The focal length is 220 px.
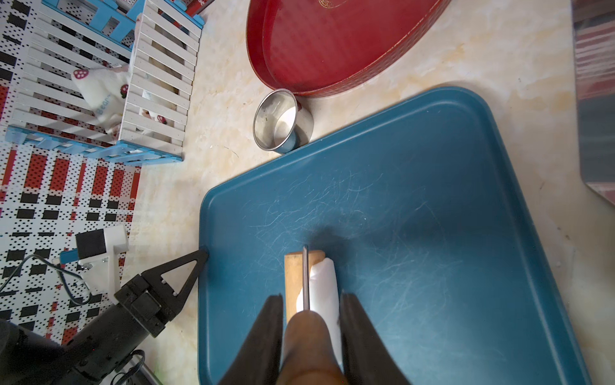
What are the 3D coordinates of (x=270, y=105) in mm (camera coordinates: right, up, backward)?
(-50, 100, -276)

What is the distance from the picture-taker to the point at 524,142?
0.156 meters

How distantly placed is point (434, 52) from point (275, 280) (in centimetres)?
27.4

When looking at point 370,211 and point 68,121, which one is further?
point 68,121

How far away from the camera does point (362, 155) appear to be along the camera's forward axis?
217mm

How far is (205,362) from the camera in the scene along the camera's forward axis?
301mm

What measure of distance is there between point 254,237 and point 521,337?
25.8 cm

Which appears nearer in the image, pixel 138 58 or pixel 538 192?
pixel 538 192

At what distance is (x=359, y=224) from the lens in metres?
0.209

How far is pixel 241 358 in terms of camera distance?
0.187ft

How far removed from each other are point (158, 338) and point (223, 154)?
13.22 inches

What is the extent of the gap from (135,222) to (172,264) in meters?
0.320

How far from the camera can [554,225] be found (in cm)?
14.2

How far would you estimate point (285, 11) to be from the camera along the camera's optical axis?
31.4cm

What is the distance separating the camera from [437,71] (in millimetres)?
195

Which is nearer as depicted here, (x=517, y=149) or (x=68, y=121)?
(x=517, y=149)

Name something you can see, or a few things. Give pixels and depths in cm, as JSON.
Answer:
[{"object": "dough", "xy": [325, 287], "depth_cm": 18.5}]

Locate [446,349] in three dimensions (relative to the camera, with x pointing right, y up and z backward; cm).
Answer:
(10.2, -11.1, -15.9)
